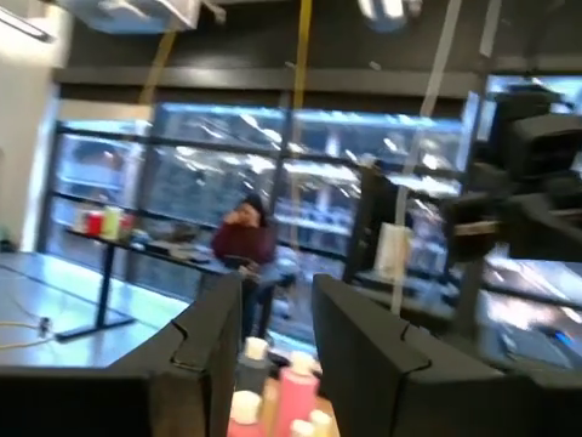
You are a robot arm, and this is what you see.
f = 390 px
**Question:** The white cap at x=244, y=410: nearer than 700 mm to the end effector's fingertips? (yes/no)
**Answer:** yes

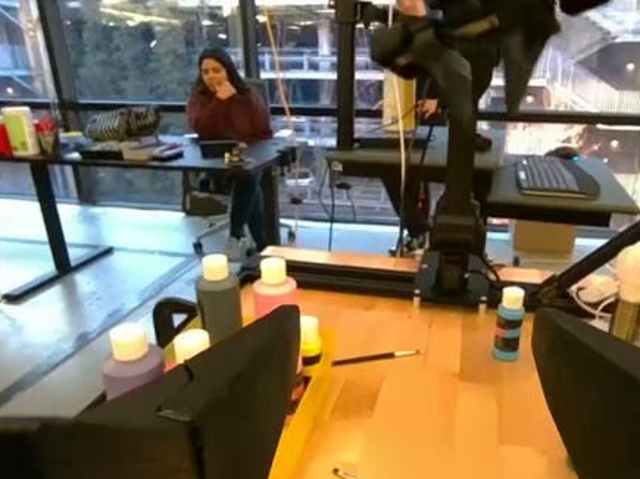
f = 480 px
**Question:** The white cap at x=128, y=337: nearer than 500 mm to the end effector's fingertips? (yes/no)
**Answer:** yes

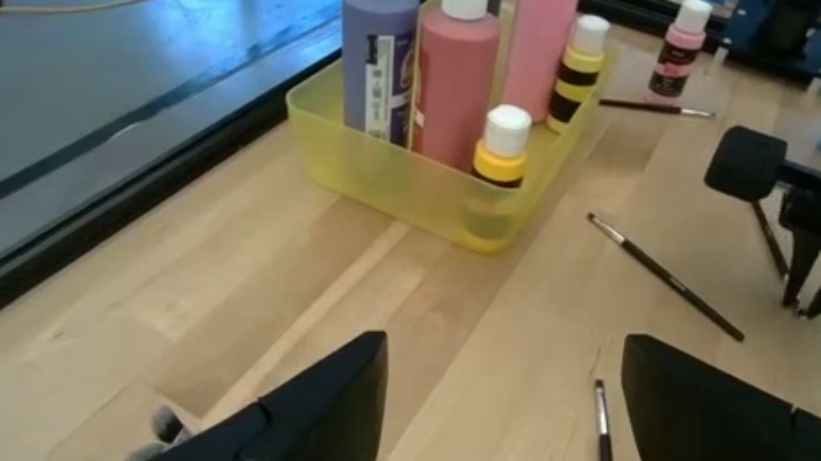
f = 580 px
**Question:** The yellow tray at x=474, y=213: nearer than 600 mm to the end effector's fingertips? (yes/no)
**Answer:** yes

